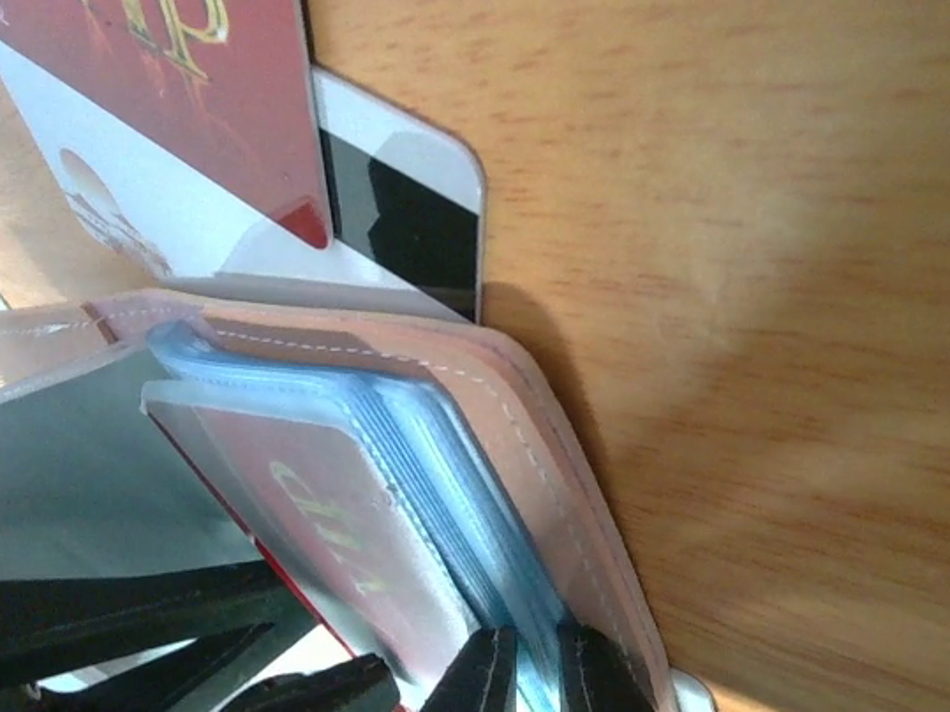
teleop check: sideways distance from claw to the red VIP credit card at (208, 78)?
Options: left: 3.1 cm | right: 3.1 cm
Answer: left: 3.1 cm
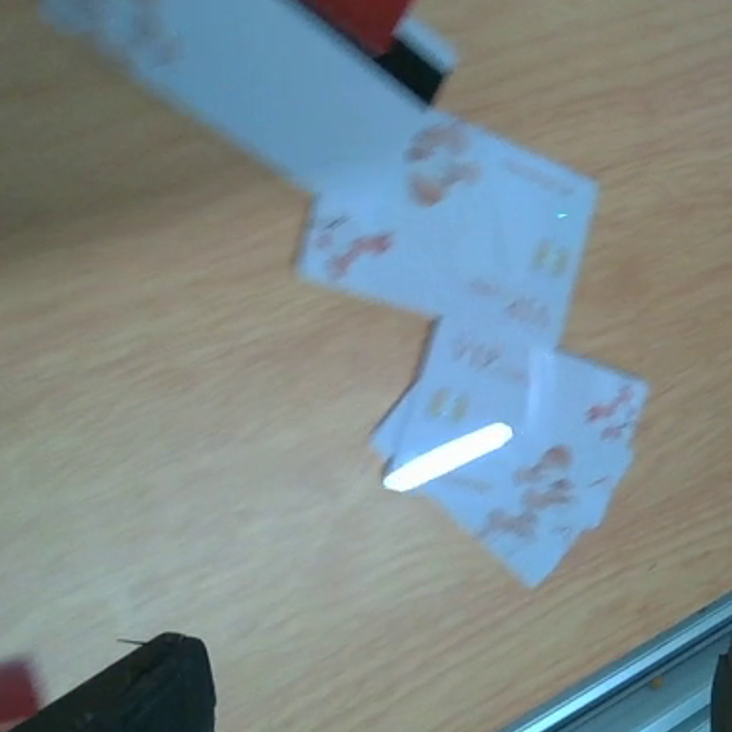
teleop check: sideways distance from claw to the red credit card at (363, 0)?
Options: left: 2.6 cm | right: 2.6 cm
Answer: left: 2.6 cm
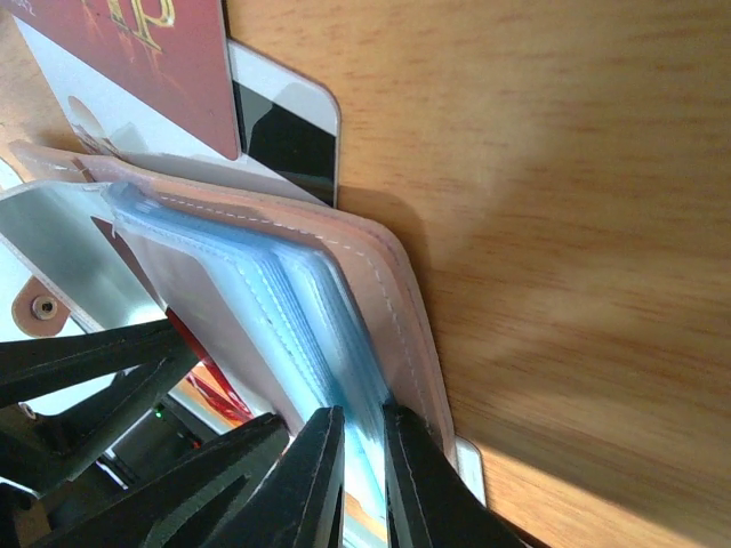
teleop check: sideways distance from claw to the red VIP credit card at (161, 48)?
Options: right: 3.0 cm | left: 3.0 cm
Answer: left: 3.0 cm
